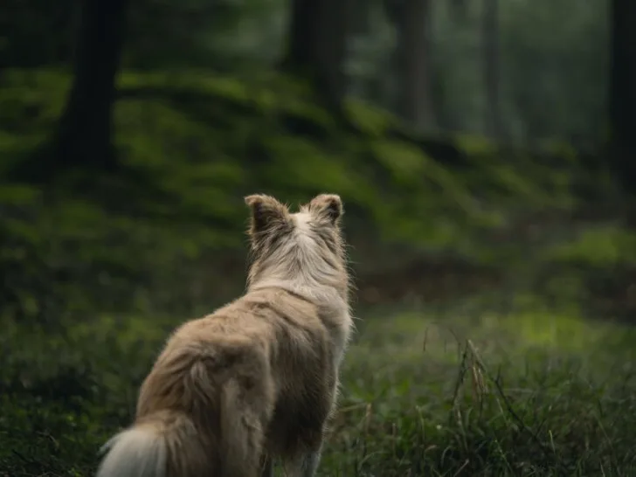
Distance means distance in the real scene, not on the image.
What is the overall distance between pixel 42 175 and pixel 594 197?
17.9 meters

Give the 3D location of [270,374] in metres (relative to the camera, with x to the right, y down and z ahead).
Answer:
(-0.22, 0.63, 4.79)

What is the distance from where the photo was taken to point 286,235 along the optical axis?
602 cm

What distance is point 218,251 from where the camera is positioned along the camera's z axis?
51.6ft

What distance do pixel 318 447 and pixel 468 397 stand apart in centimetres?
175

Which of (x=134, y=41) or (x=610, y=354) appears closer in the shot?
(x=610, y=354)

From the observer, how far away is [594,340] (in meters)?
12.1

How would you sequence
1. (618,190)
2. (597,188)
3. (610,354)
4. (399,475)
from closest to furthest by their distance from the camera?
(399,475) < (610,354) < (618,190) < (597,188)

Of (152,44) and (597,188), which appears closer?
(152,44)

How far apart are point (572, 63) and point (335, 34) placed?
3024 cm

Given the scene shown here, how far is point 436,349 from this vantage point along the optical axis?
37.6 feet

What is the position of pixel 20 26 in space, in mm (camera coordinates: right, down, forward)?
(-5937, -4228, 20703)

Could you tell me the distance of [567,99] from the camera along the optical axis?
51.7m

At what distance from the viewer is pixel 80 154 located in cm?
1653

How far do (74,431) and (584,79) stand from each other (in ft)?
147

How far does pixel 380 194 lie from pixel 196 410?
16464 millimetres

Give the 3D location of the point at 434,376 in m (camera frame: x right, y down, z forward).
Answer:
(1.00, 1.19, 8.89)

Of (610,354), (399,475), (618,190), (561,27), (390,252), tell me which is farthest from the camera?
(561,27)

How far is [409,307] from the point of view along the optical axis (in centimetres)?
1453

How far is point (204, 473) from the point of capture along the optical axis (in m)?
4.37

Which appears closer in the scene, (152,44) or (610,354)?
(610,354)

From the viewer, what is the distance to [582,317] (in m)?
14.1

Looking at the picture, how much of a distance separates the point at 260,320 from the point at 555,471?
2057 mm
